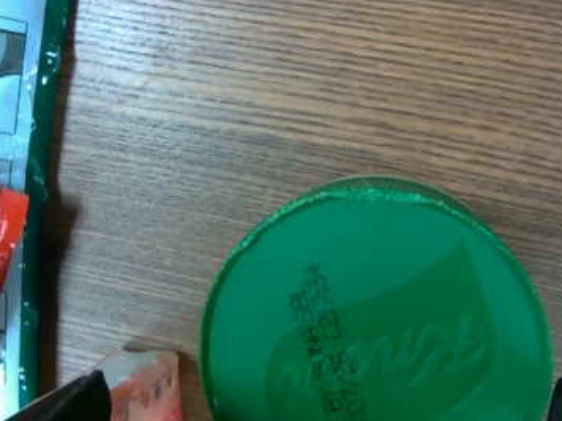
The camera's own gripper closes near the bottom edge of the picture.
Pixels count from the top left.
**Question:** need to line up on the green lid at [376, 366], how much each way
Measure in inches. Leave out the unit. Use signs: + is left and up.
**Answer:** [-0.3, +0.4]

